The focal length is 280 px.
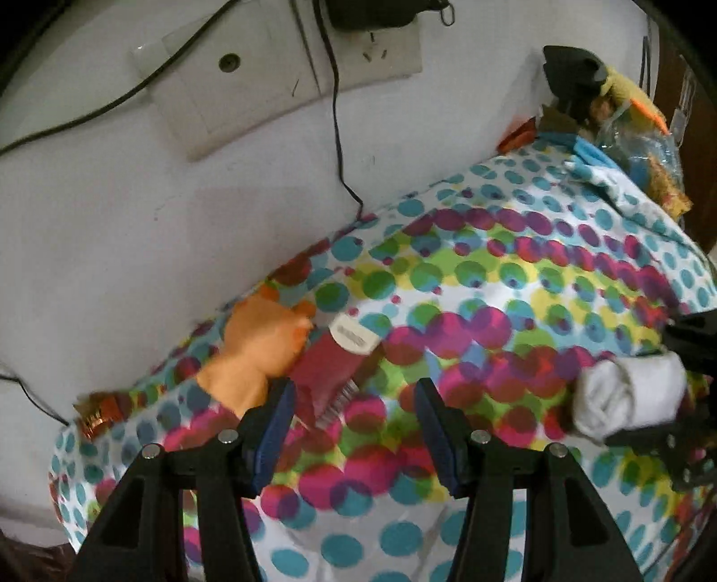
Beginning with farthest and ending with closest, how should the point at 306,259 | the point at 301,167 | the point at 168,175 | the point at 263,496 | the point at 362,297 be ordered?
the point at 306,259, the point at 362,297, the point at 301,167, the point at 263,496, the point at 168,175

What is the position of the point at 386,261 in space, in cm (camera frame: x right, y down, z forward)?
(2.5, -3.6, 20.3)

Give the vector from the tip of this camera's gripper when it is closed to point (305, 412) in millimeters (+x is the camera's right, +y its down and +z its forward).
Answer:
(-24, 17, 0)

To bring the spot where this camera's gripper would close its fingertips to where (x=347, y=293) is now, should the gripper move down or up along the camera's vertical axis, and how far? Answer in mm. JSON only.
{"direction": "up", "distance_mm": 46}

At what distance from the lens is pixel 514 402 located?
0.139m

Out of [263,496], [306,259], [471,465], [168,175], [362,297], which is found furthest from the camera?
[306,259]

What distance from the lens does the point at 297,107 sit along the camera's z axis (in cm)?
12.6

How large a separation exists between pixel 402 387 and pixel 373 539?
9.5 cm

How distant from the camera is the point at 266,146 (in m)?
0.137

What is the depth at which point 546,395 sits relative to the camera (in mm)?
135

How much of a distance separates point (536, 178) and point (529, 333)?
0.196 meters

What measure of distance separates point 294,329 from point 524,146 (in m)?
0.356

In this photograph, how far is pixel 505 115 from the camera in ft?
0.710

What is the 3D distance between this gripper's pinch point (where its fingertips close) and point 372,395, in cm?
3.4

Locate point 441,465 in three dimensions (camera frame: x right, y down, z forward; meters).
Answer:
(0.028, 0.051, 0.076)

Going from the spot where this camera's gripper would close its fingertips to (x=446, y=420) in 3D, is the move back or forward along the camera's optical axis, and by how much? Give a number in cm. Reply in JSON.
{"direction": "back", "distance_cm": 4.6}

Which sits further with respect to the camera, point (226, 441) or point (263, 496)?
point (263, 496)

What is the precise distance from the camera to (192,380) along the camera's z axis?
0.181m

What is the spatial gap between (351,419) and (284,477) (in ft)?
0.182

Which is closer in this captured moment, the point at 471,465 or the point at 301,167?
the point at 471,465

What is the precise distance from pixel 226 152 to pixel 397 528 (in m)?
0.233

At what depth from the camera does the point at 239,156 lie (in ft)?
0.434

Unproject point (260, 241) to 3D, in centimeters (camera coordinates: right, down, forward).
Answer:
(-6.8, -4.9, 18.7)

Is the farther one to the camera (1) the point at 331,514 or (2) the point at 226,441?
(1) the point at 331,514

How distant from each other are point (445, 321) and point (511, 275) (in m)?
0.067

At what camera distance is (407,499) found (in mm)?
124

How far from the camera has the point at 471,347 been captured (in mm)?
161
